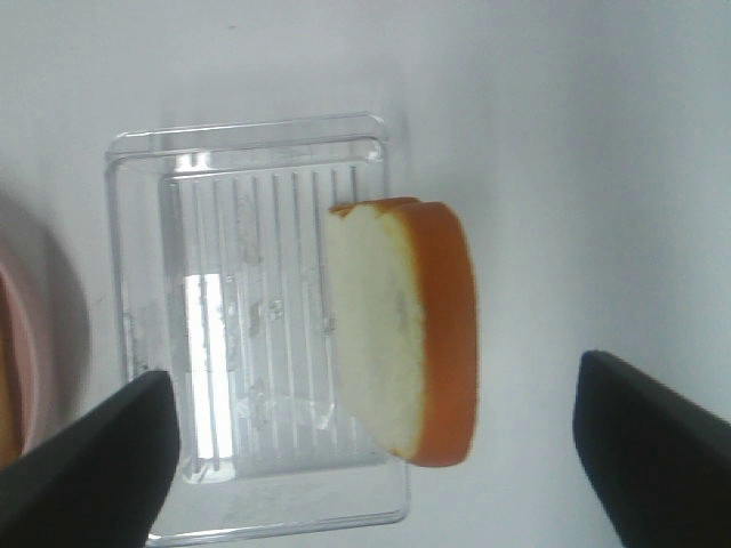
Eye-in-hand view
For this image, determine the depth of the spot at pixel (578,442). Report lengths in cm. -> 12.0 cm
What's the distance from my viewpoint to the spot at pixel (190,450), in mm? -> 328 mm
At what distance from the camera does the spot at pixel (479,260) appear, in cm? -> 32.9 cm
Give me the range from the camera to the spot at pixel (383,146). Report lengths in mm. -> 324 mm
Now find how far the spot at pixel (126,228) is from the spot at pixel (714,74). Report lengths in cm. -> 34.4 cm
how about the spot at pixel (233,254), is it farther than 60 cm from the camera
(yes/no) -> no
